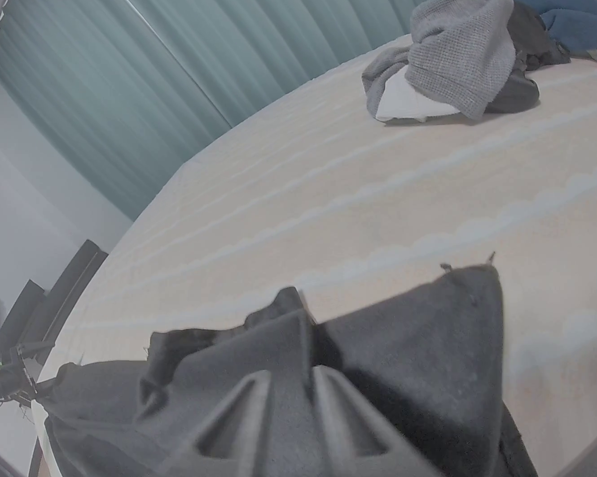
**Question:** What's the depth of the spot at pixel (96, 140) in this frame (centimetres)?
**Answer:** around 150.8 cm

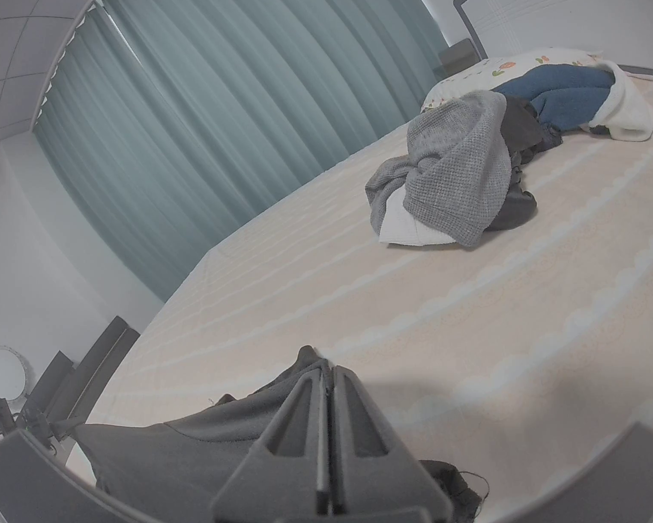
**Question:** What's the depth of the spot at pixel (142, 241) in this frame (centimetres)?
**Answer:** around 171.2 cm

